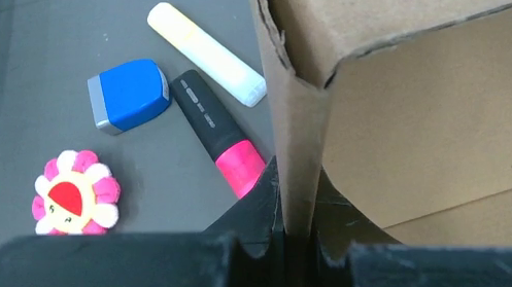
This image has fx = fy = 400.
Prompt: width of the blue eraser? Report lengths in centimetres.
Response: around 5.4 centimeters

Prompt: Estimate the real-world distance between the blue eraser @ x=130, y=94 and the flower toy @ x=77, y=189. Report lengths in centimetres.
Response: around 7.2 centimeters

